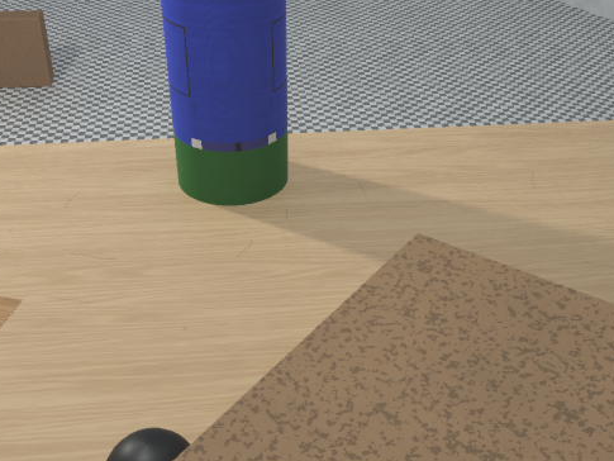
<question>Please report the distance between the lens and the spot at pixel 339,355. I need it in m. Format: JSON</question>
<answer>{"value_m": 0.347}</answer>
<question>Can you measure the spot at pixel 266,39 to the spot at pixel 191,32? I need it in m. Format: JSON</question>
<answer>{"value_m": 0.044}</answer>
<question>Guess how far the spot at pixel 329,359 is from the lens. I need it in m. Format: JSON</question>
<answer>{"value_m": 0.345}</answer>
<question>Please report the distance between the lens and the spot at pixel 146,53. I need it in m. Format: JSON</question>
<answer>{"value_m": 2.852}</answer>
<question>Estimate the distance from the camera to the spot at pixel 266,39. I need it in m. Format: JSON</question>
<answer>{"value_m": 0.519}</answer>
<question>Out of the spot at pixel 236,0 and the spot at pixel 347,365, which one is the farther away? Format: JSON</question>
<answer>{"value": "spot at pixel 236,0"}</answer>
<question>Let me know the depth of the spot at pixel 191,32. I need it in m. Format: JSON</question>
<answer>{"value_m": 0.509}</answer>
